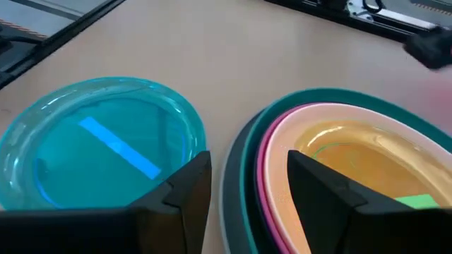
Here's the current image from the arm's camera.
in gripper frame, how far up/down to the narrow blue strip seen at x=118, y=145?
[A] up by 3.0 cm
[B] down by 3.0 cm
B
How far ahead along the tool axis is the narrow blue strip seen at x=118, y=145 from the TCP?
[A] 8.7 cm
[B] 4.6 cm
A
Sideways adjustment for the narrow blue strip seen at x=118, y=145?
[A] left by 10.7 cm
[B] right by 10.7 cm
A
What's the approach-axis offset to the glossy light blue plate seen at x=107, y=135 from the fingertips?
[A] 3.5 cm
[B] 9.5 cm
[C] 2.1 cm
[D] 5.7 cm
B
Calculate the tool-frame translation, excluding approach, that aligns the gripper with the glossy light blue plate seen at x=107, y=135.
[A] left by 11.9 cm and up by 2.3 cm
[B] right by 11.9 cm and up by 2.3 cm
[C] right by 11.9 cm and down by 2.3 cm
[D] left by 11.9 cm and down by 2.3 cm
D
